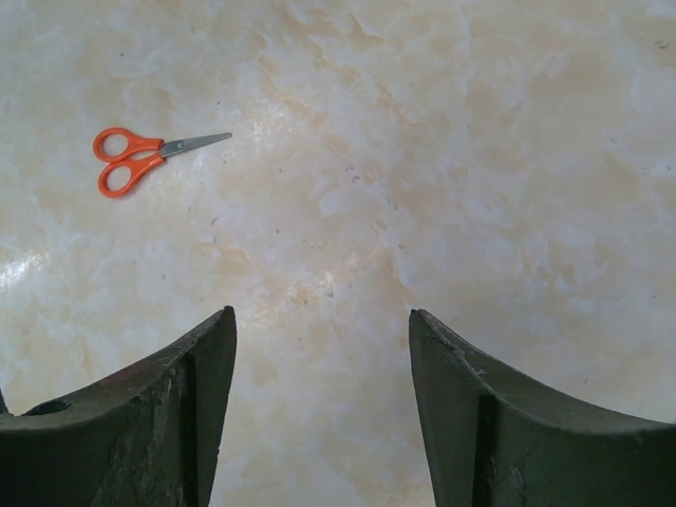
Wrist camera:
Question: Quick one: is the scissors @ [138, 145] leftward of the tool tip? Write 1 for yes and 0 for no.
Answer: 1

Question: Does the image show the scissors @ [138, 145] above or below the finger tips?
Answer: In the image, the scissors @ [138, 145] is above the finger tips.

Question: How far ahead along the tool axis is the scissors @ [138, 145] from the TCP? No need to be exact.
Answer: It's 6 in.

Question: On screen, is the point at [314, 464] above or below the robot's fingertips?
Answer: In the frame, the point at [314, 464] is below the robot's fingertips.

